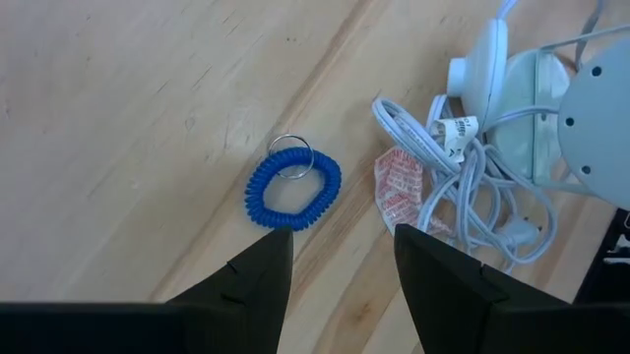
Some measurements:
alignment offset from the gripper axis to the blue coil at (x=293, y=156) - left 23 millimetres / up 9 millimetres
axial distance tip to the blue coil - 66 millimetres
